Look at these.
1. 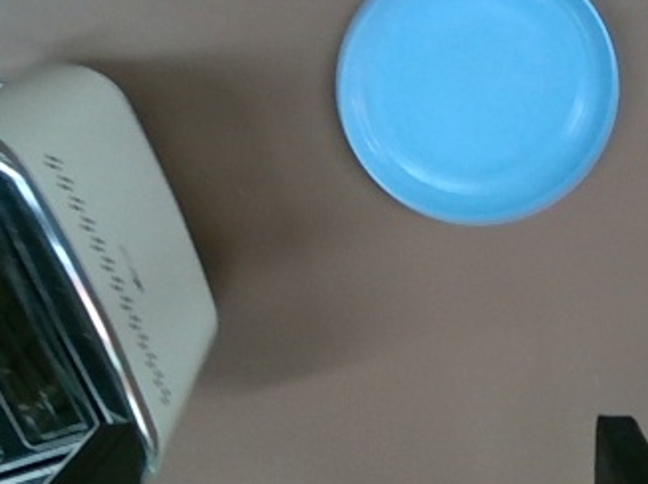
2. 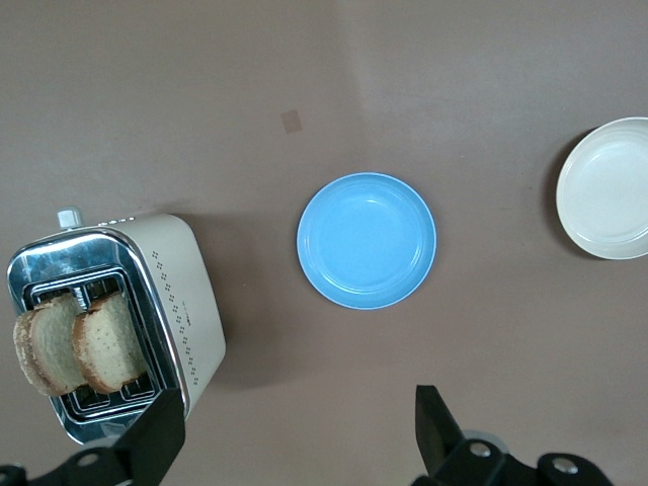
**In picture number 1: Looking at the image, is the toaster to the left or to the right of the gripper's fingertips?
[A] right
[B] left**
B

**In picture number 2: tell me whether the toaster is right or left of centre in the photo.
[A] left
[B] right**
A

